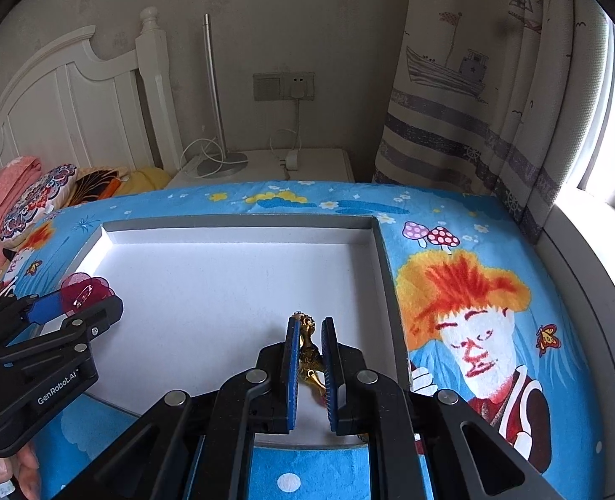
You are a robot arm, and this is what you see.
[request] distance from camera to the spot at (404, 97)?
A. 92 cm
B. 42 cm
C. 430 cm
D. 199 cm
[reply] B. 42 cm
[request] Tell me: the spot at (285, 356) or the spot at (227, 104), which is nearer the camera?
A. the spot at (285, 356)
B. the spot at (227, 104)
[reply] A. the spot at (285, 356)
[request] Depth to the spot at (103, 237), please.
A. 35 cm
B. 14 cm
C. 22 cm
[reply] C. 22 cm
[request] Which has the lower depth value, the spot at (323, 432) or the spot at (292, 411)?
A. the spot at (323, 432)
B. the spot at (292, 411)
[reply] B. the spot at (292, 411)
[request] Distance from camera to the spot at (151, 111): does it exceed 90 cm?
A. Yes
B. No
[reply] B. No
